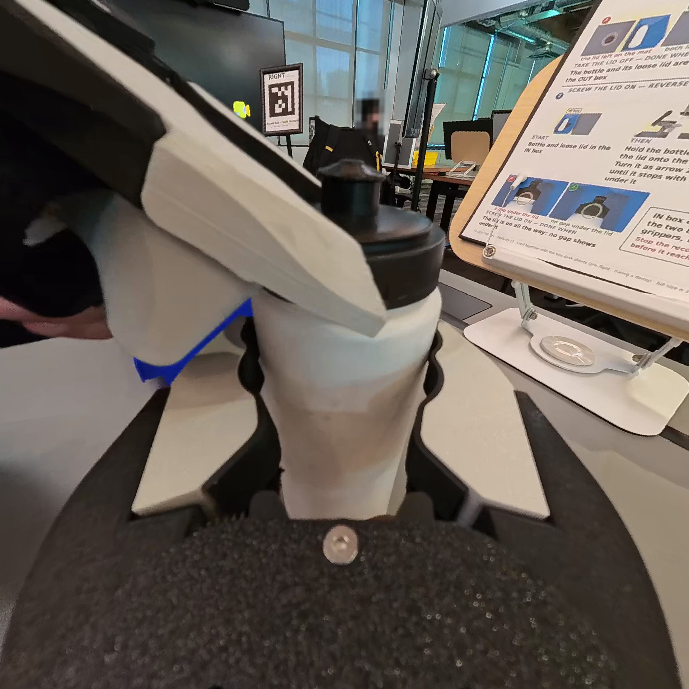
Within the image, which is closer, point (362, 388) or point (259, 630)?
point (259, 630)

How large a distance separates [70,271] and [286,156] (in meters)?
0.089

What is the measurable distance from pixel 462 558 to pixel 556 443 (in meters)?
0.042

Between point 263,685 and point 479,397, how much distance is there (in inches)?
2.95

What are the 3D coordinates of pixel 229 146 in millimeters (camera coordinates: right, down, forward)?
(-25, -43, 63)

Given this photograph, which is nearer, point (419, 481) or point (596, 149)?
point (419, 481)

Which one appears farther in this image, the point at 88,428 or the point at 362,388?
the point at 88,428

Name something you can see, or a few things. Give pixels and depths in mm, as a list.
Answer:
- white bottle [346, 410]: 105 mm
- black screw lid [406, 257]: 79 mm

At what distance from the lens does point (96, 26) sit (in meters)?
0.074

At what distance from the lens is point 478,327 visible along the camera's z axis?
1.432 feet

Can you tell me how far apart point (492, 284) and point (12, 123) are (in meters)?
2.583

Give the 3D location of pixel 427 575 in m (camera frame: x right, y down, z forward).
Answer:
(0.013, 0.037, 0.046)

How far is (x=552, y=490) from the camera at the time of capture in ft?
0.202

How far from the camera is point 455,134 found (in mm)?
2350

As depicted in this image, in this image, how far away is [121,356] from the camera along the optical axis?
354 mm

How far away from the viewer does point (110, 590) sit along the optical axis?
4.7 cm

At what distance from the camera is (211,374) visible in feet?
0.300

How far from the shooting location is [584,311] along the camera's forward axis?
5.448 feet
